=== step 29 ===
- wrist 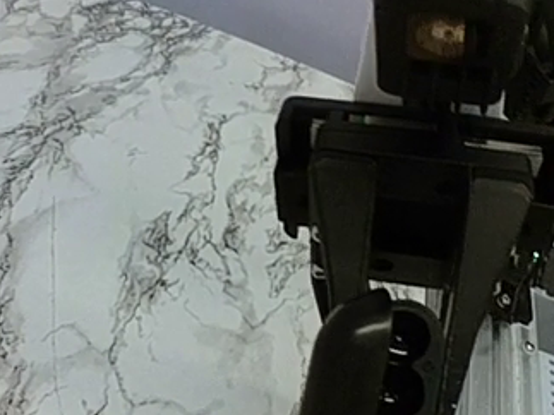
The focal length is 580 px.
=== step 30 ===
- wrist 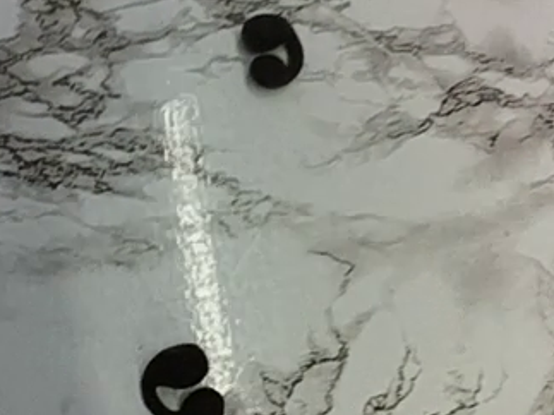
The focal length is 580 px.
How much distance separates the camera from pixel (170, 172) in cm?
18.6 centimetres

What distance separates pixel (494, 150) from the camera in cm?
22.1 centimetres

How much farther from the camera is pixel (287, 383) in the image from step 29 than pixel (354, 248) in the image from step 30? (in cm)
16.4 centimetres

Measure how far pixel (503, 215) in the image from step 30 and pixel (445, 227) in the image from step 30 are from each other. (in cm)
2.8 centimetres

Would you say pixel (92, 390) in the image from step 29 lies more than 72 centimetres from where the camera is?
No

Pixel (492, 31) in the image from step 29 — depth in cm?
12.2 centimetres

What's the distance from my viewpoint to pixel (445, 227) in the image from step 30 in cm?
20.7 centimetres

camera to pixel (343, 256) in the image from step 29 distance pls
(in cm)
16.4 centimetres

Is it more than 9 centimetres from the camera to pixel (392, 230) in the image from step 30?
Yes

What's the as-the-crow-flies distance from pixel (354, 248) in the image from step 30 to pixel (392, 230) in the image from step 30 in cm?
1.6 centimetres

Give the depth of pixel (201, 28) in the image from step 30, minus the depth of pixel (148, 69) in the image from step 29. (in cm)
-34.6 centimetres

